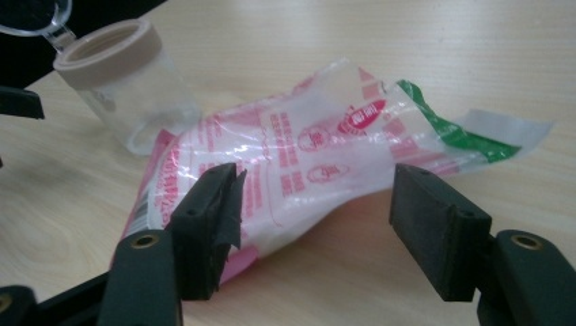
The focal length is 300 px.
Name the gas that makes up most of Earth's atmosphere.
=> Nitrogen
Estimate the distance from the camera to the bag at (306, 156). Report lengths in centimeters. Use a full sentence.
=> The bag at (306, 156) appears at a camera distance of 15.9cm.
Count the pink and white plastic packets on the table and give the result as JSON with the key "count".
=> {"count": 1}
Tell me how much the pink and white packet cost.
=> I can't tell the packet's price from the photo.
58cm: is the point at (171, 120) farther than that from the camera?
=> No.
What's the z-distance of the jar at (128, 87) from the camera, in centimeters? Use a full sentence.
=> Relative to the camera, the jar at (128, 87) sits at a depth of 22.3cm.
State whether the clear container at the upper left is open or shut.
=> Open
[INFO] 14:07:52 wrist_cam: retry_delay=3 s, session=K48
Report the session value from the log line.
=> K48
